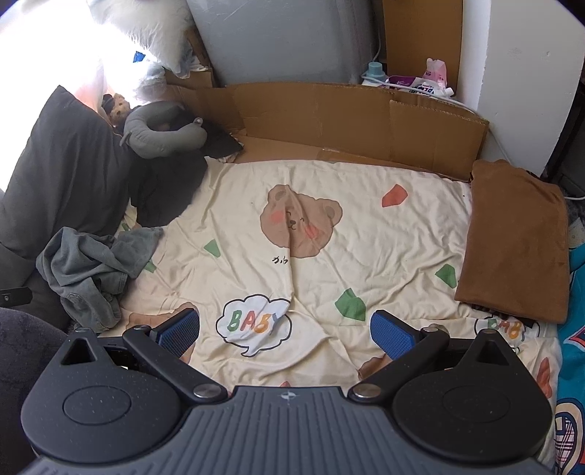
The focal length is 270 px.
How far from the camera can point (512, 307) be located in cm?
38.1

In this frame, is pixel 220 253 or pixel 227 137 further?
pixel 227 137

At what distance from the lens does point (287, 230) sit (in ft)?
2.121

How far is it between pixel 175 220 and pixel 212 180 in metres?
0.162

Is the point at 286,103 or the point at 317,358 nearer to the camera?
the point at 317,358

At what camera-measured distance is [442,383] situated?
54 mm

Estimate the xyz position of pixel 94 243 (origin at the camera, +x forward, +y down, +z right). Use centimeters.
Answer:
(59.7, -1.1, -52.6)

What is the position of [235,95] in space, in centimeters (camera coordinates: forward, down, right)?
(78.1, -49.7, -17.7)

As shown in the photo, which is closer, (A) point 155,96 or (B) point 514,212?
(B) point 514,212

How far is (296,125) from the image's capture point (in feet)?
2.575

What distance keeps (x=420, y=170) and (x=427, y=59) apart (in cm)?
41.3

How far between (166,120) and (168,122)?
0.010 metres

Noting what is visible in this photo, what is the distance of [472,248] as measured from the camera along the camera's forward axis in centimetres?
44.2

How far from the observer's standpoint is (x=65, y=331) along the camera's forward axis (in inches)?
25.06

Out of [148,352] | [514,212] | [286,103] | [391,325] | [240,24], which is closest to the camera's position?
[148,352]

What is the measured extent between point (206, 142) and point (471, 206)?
82.7cm

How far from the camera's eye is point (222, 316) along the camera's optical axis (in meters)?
0.575

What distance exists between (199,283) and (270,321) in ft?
0.713

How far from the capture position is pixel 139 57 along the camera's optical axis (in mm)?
667

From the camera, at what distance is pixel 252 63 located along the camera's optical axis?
0.673m

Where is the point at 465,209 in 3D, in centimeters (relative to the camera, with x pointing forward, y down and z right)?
(56.1, -9.4, 43.3)

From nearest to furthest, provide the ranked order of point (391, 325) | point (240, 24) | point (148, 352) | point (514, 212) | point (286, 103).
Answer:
1. point (148, 352)
2. point (391, 325)
3. point (514, 212)
4. point (240, 24)
5. point (286, 103)

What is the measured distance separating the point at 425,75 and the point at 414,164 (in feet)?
1.081
